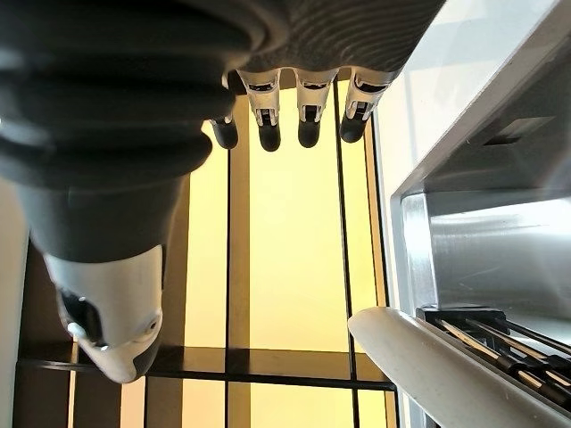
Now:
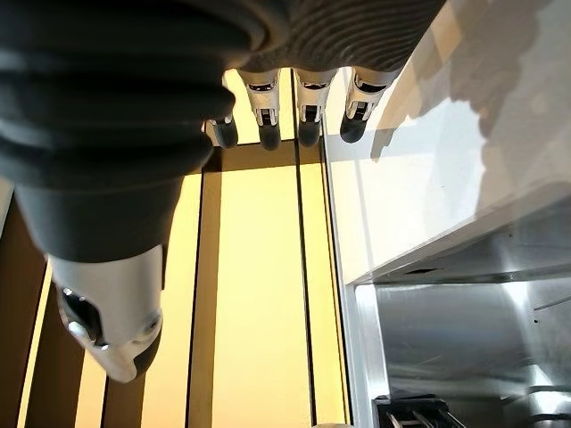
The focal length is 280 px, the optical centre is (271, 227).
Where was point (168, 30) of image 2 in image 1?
on the gripper
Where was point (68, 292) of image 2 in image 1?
on the gripper
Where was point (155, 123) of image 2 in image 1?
on the gripper
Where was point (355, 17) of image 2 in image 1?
on the gripper
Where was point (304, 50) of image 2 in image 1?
on the gripper
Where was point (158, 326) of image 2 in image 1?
on the gripper
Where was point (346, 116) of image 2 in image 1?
on the gripper
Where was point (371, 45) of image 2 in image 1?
on the gripper
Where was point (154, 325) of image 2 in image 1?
on the gripper
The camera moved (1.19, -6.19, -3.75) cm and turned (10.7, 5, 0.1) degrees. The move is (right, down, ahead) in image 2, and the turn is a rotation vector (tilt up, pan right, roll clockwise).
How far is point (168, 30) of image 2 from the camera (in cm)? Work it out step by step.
Match in image 1: it moves with the camera, so can't triangulate
Estimated depth ≈ 4.7 cm
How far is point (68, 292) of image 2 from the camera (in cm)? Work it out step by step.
Match in image 1: it moves with the camera, so can't triangulate
Estimated depth ≈ 6.2 cm
